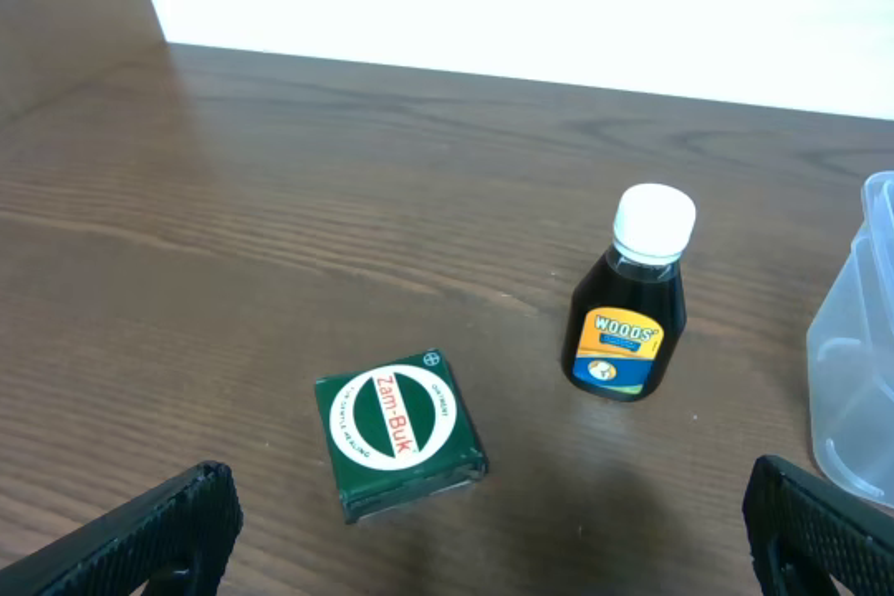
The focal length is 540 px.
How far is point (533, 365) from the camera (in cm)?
29.7
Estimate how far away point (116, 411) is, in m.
0.271
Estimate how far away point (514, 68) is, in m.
0.583
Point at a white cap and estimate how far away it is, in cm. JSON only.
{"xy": [658, 209], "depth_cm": 21.5}
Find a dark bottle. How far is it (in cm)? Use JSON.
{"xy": [628, 300], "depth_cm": 23.6}
